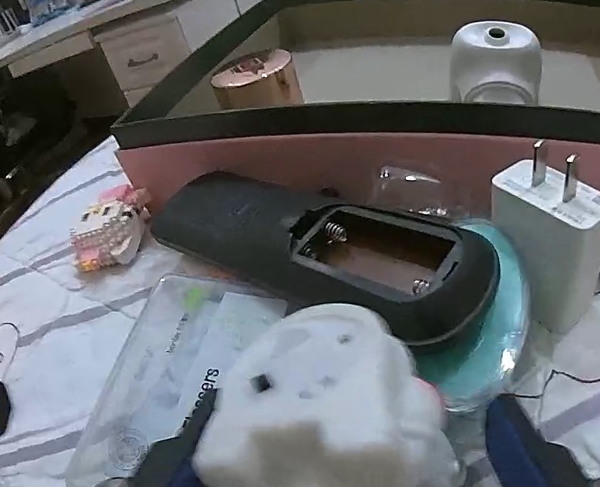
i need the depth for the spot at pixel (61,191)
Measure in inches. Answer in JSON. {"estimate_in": 12.2}
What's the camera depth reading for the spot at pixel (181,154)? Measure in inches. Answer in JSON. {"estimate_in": 8.4}
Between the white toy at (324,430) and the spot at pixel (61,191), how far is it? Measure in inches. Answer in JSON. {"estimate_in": 11.9}
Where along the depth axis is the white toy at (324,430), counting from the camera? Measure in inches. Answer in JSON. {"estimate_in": 3.1}
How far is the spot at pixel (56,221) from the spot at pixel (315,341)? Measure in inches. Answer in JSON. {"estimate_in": 9.7}
